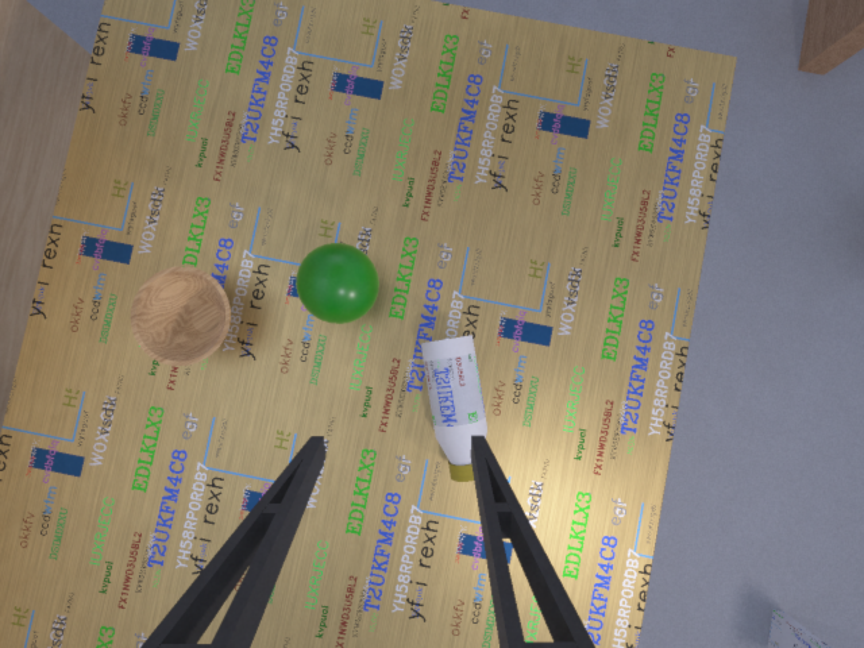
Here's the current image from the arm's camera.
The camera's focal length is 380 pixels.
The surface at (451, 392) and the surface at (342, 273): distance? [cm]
12.5
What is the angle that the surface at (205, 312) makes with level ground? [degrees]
2
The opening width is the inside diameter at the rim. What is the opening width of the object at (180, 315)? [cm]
7.4
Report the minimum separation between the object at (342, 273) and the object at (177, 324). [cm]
5.7
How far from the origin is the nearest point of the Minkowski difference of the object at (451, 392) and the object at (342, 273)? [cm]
5.1
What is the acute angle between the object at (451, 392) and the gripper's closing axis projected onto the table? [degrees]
81
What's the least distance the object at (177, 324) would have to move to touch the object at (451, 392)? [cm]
15.7
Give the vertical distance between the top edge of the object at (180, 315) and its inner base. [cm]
3.5
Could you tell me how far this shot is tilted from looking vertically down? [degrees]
2
